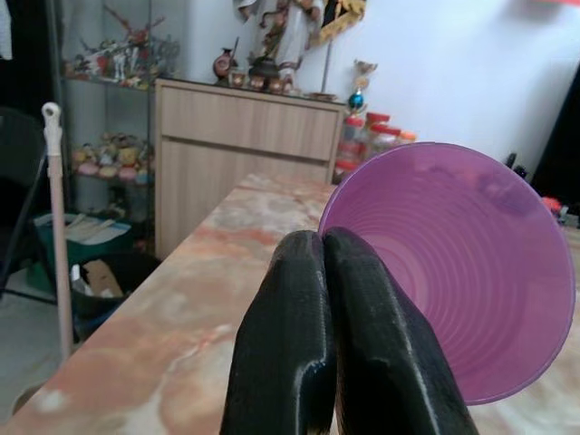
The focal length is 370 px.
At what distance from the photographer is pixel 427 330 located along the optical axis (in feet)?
0.209

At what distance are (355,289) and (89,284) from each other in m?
1.274

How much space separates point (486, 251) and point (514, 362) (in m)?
0.046

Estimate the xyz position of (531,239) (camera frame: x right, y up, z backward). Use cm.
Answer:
(8.3, -0.8, -12.6)

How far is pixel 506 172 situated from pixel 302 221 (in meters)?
0.515

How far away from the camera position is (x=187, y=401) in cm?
26.1

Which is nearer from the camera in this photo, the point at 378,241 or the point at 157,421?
the point at 378,241

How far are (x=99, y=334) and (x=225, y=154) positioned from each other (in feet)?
2.991

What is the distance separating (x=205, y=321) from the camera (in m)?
0.348

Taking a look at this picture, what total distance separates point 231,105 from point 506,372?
1106 millimetres

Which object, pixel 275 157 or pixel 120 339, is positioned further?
pixel 275 157

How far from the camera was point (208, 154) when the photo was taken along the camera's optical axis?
1.178 m

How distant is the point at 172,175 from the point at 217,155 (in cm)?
17.6

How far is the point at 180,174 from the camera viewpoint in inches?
47.81

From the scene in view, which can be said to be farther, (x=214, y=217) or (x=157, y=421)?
(x=214, y=217)

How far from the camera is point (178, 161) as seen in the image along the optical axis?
120.1 cm

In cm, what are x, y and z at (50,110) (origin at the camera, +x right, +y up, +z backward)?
(-50.0, 22.3, -75.7)

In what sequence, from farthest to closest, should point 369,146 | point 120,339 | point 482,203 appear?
point 369,146
point 120,339
point 482,203

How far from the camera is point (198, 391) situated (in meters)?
0.272

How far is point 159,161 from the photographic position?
3.977ft

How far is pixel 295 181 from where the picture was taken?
2.858ft

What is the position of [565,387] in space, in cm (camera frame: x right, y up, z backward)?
(25.4, -15.7, -33.7)

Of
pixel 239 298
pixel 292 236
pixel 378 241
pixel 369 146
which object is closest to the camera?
pixel 292 236
